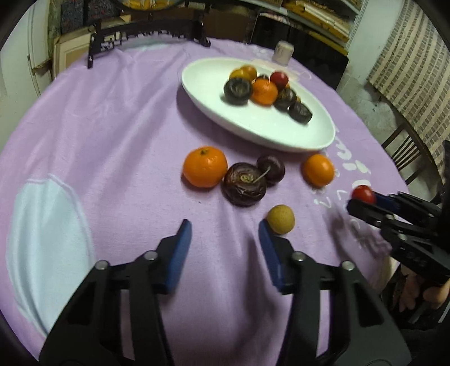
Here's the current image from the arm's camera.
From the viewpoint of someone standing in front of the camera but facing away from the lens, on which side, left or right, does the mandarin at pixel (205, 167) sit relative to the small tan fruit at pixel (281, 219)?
Left.
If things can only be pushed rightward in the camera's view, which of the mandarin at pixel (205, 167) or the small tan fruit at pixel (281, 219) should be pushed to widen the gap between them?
The small tan fruit.
